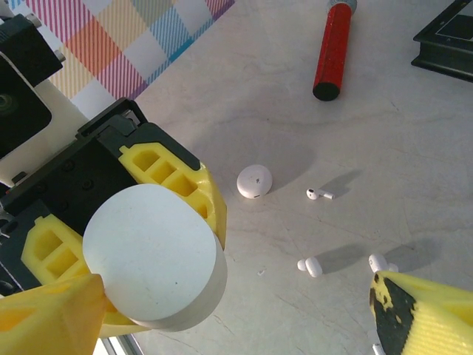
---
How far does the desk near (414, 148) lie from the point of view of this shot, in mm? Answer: Close to 345 mm.
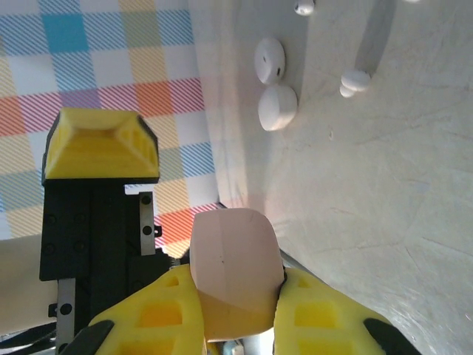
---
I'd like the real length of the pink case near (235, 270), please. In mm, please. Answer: Approximately 37 mm.
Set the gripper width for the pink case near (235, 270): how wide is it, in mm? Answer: My estimate is 26 mm.
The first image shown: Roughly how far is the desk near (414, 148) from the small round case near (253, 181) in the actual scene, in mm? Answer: Close to 198 mm.
